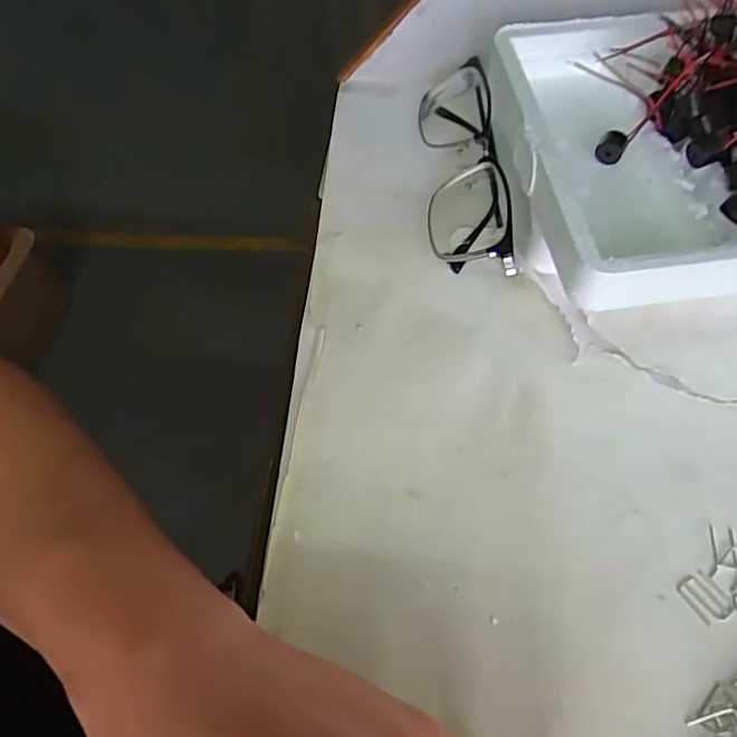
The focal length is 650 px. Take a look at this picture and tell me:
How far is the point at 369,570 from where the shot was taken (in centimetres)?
23.8

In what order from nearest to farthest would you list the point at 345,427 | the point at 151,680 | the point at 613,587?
the point at 151,680, the point at 613,587, the point at 345,427

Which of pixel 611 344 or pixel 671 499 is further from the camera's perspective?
pixel 611 344

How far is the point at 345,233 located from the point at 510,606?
0.196m

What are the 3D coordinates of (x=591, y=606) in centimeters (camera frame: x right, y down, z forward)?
(7.8, 8.3, 22.7)

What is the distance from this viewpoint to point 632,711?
0.682 ft

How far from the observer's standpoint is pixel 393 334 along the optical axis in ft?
0.974

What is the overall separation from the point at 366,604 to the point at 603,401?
12.8cm

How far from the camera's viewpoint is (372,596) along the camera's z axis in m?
0.232

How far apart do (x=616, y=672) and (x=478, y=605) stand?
4.9cm

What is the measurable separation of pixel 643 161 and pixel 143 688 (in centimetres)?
27.6

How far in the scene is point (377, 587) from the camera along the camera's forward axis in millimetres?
234

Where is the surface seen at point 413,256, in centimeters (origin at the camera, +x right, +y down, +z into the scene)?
(2.2, -5.6, 32.2)

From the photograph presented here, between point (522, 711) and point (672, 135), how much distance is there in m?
0.241

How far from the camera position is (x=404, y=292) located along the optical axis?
12.21 inches

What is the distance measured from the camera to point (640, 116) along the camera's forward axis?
296mm

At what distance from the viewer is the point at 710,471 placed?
0.252 metres

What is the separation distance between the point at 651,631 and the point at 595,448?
6.9 centimetres

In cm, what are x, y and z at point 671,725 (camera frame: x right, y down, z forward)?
(9.6, 11.3, 20.5)

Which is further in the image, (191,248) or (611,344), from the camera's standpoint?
(191,248)

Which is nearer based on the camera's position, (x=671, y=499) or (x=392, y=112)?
(x=671, y=499)

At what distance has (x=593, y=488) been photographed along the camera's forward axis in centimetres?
25.0

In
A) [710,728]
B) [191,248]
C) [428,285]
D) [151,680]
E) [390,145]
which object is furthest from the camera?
[191,248]
